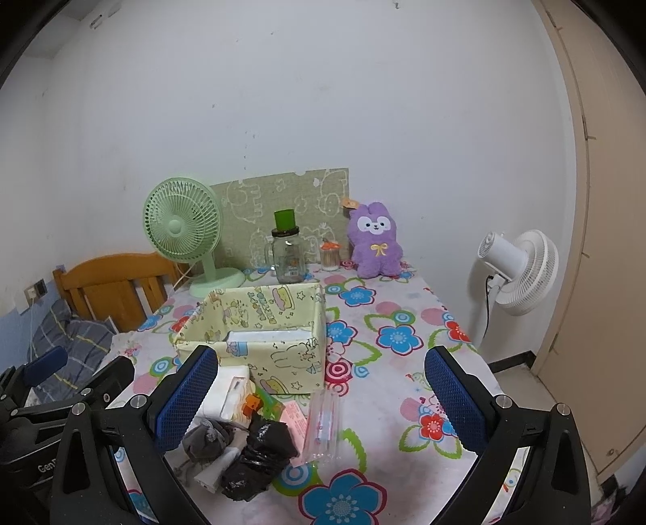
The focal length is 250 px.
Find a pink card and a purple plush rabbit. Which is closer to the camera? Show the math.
Pink card: at (292, 416), depth ≈ 27.0 cm
Purple plush rabbit: at (378, 254), depth ≈ 61.6 cm
Comparison: 27.0 < 61.6
Closer: pink card
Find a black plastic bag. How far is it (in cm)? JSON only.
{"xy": [270, 449], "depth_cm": 20.2}
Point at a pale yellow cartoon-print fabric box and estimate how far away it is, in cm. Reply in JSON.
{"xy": [292, 367], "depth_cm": 28.4}
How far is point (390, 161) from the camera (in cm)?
66.0
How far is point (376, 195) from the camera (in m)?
0.701
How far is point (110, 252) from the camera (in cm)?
74.0
